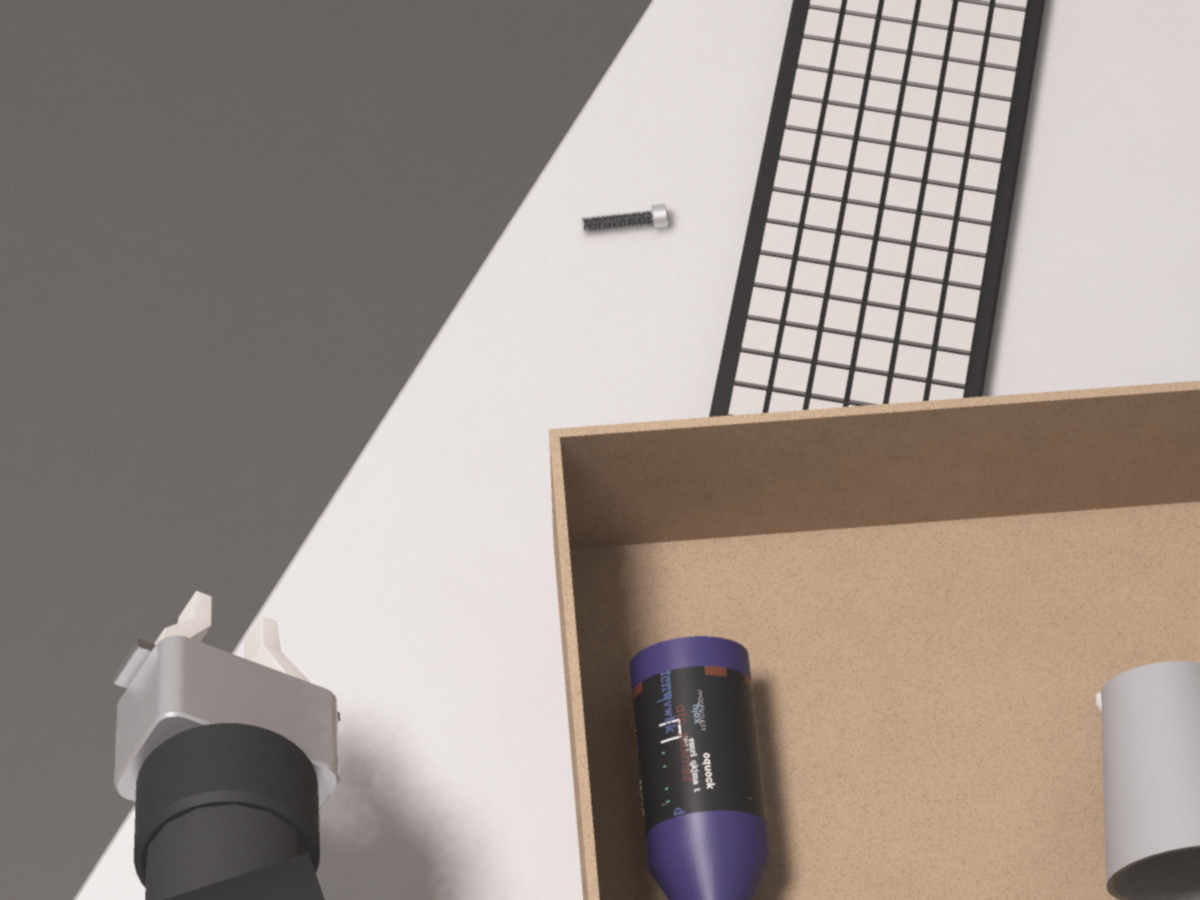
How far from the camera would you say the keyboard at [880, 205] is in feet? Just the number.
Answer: 5.4
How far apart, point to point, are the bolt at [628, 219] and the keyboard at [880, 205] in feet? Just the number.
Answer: 0.4
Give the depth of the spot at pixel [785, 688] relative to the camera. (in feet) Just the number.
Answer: 5.1
